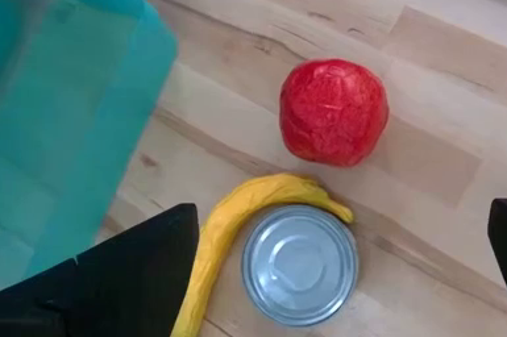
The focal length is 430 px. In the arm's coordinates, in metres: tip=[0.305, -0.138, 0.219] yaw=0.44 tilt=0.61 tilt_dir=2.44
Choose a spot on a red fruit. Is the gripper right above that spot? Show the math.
Red fruit: pixel (335, 108)
Spot straight below the gripper: (410, 235)
Offset right in the image ~ -0.040 m
Offset up in the image ~ 0.080 m
Image right, in the arm's axes = (cos(yaw), sin(yaw)) = (cos(0.44), sin(0.44)) = (0.905, 0.426)
Image up, in the arm's axes = (-sin(yaw), cos(yaw)) = (-0.426, 0.905)
Move = offset right * image right + offset up * image up = -0.040 * (0.905, 0.426) + 0.080 * (-0.426, 0.905) = (-0.070, 0.055) m
Target = tip + move = (0.305, -0.138) + (-0.070, 0.055) = (0.235, -0.083) m
Distance to move = sqrt((-0.070)**2 + 0.055**2) = 0.089 m
Lined up (within 0.02 m)? 0.089 >= 0.02, so no
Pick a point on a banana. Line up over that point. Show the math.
Banana: pixel (279, 188)
Spot straight below the gripper: (410, 235)
Offset right in the image ~ -0.093 m
Offset up in the image ~ 0.035 m
Image right, in the arm's axes = (cos(yaw), sin(yaw)) = (cos(0.44), sin(0.44)) = (0.905, 0.426)
Image up, in the arm's axes = (-sin(yaw), cos(yaw)) = (-0.426, 0.905)
Move = offset right * image right + offset up * image up = -0.093 * (0.905, 0.426) + 0.035 * (-0.426, 0.905) = (-0.099, -0.008) m
Target = tip + move = (0.305, -0.138) + (-0.099, -0.008) = (0.206, -0.146) m
Distance to move = sqrt((-0.099)**2 + (-0.008)**2) = 0.099 m
Lined up before moving (within 0.02 m)? 0.099 >= 0.02, so no
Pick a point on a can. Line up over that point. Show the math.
Can: pixel (299, 252)
Spot straight below the gripper: (410, 235)
Offset right in the image ~ -0.078 m
Offset up in the image ~ -0.012 m
Image right, in the arm's axes = (cos(yaw), sin(yaw)) = (cos(0.44), sin(0.44)) = (0.905, 0.426)
Image up, in the arm's axes = (-sin(yaw), cos(yaw)) = (-0.426, 0.905)
Move = offset right * image right + offset up * image up = -0.078 * (0.905, 0.426) + (-0.012) * (-0.426, 0.905) = (-0.065, -0.044) m
Target = tip + move = (0.305, -0.138) + (-0.065, -0.044) = (0.240, -0.182) m
Distance to move = sqrt((-0.065)**2 + (-0.044)**2) = 0.078 m
Lined up before moving (within 0.02 m)? 0.078 >= 0.02, so no
